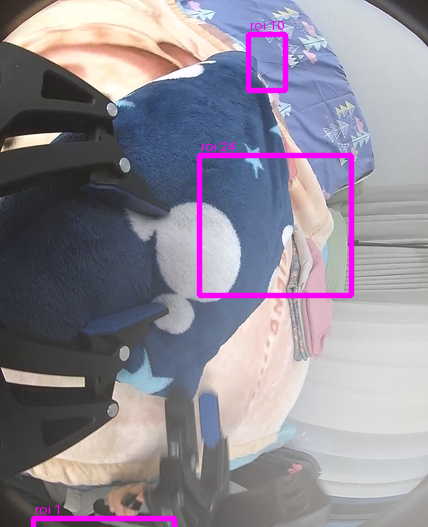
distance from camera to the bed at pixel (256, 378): 0.261 m
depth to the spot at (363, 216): 1.055 m
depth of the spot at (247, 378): 0.247 m
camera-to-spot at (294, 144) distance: 0.518 m
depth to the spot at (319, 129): 0.737 m
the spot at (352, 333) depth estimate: 0.770 m
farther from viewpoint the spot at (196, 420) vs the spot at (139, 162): The spot at (196, 420)
